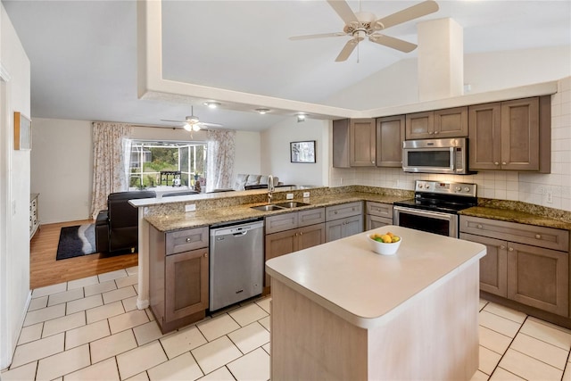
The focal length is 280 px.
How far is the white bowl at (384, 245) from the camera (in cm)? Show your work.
Endpoints: (369, 240), (401, 240)
Physical size ≈ 19.4 cm
Size in the image = 401 - 369 = 32 px
Distance from the camera = focal length * physical size / size in the image = 280 * 19.4 / 32 = 169.8 cm
